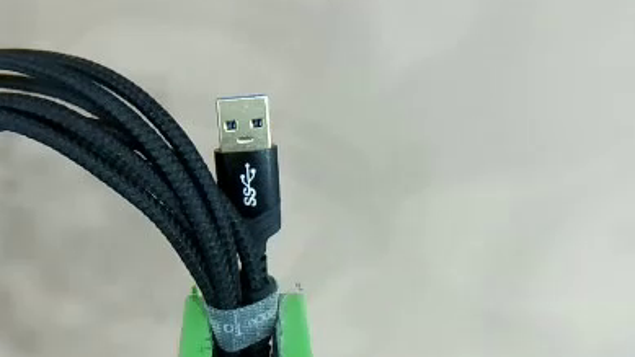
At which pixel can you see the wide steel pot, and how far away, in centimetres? No wide steel pot in this image
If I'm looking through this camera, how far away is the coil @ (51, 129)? Approx. 12.3 centimeters
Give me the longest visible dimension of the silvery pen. Not visible
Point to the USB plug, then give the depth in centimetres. (248, 152), 13.0 centimeters
